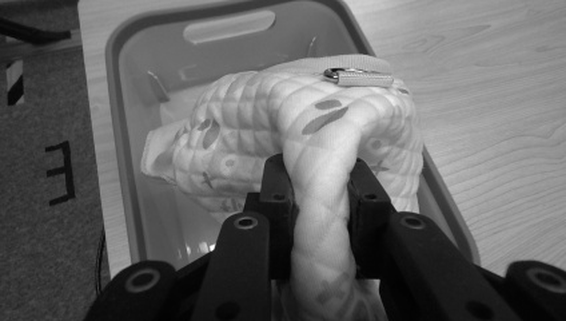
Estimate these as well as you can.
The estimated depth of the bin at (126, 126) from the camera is 0.196 meters.
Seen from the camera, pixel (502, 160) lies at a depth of 0.299 meters.
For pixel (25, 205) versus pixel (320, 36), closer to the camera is pixel (320, 36).
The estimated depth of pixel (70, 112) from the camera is 0.960 meters.
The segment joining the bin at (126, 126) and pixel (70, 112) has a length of 0.984 meters.
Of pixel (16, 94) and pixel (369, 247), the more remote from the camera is pixel (16, 94).
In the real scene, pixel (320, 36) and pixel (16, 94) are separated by 1.171 meters, point to point.
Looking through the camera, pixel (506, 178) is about 0.291 meters away.
